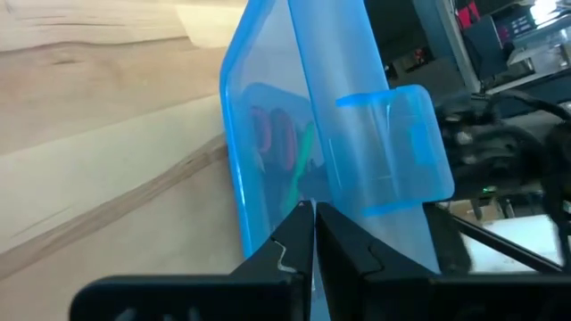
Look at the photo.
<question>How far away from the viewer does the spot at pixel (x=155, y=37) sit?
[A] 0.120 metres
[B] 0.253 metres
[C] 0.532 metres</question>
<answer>[B]</answer>
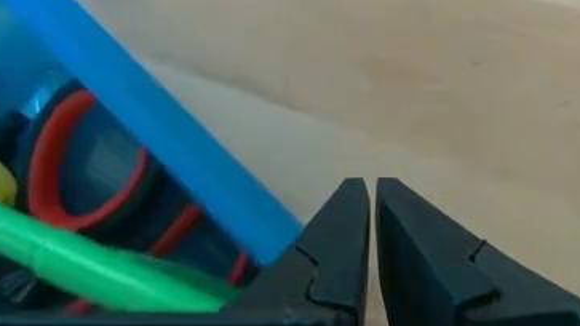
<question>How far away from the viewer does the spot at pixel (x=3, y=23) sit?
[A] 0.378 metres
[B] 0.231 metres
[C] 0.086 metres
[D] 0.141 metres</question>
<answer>[D]</answer>
